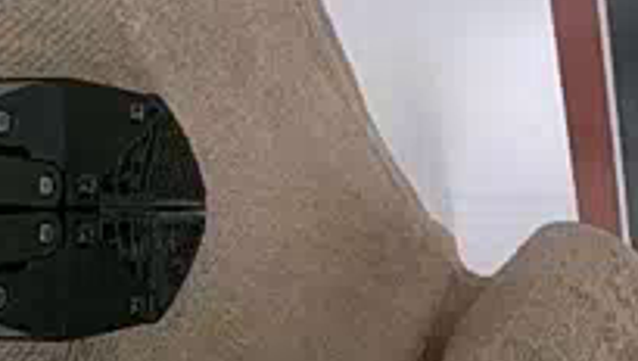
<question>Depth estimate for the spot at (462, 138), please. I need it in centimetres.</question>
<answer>37 cm.</answer>
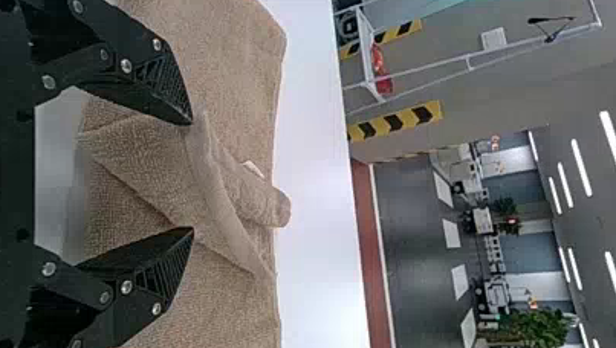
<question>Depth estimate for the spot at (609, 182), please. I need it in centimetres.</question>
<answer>565 cm.</answer>
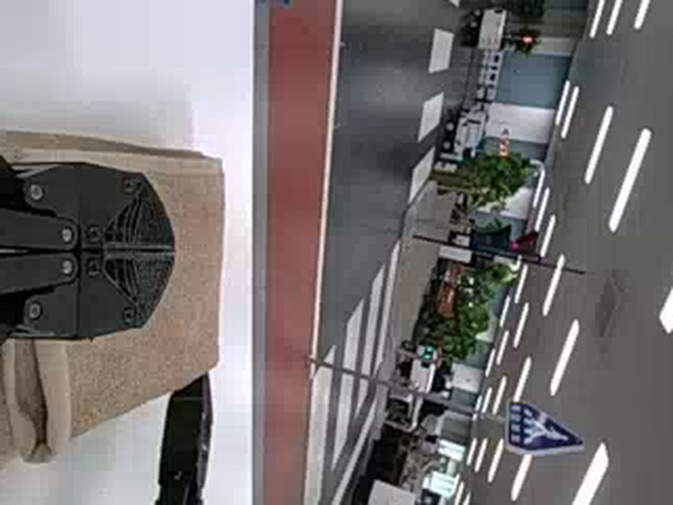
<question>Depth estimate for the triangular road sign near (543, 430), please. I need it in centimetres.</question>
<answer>316 cm.</answer>
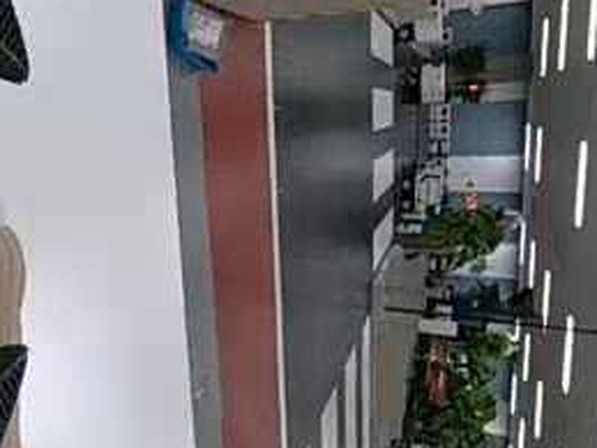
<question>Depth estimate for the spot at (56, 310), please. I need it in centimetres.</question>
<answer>34 cm.</answer>
